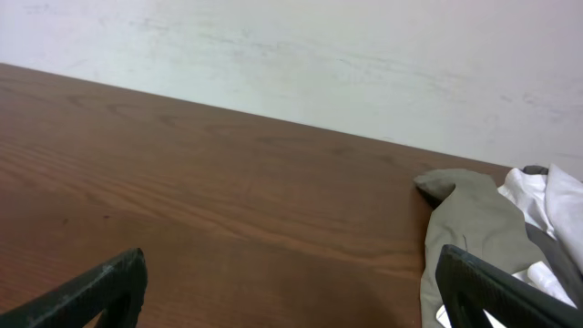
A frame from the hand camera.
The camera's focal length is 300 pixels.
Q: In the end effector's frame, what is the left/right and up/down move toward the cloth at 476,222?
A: Move the gripper 193 millimeters right and 112 millimeters down.
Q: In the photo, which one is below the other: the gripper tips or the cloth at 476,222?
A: The gripper tips appear below the cloth at 476,222 in the photo.
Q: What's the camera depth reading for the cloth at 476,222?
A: About 303 millimeters from the camera.
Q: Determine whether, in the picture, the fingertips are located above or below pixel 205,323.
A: In the picture, the fingertips are above pixel 205,323.
